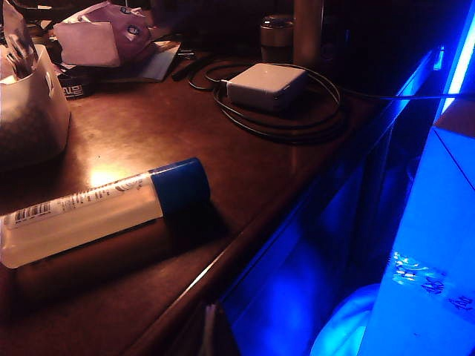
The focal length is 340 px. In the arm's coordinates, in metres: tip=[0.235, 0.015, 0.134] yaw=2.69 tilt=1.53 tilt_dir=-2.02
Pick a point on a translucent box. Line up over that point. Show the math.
Translucent box: pixel (30, 111)
Spot straight below the gripper: below the picture
Gap right in the picture ≈ -0.205 m
Gap up in the picture ≈ 0.246 m
Picture right, in the arm's axes = (cos(yaw), sin(yaw)) = (cos(2.69), sin(2.69)) = (-0.900, 0.436)
Picture up, in the arm's axes = (-sin(yaw), cos(yaw)) = (-0.436, -0.900)
Move = gap right × picture right + gap up × picture up = -0.205 × (-0.900, 0.436) + 0.246 × (-0.436, -0.900) = (0.077, -0.311) m
Target = tip + move = (0.235, 0.015) + (0.077, -0.311) = (0.312, -0.296) m
Distance to move = √(0.077² + (-0.311)²) = 0.320 m
Lined up already (within 0.02 m)? 0.320 ≥ 0.02, so no
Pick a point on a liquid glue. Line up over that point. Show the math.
Liquid glue: pixel (96, 215)
Spot straight below the gripper: below the picture
Gap right in the picture ≈ -0.102 m
Gap up in the picture ≈ 0.124 m
Picture right, in the arm's axes = (cos(yaw), sin(yaw)) = (cos(2.69), sin(2.69)) = (-0.900, 0.436)
Picture up, in the arm's axes = (-sin(yaw), cos(yaw)) = (-0.436, -0.900)
Move = gap right × picture right + gap up × picture up = -0.102 × (-0.900, 0.436) + 0.124 × (-0.436, -0.900) = (0.038, -0.156) m
Target = tip + move = (0.235, 0.015) + (0.038, -0.156) = (0.273, -0.141) m
Distance to move = √(0.038² + (-0.156)²) = 0.161 m
Lined up already (within 0.02 m)? 0.161 ≥ 0.02, so no
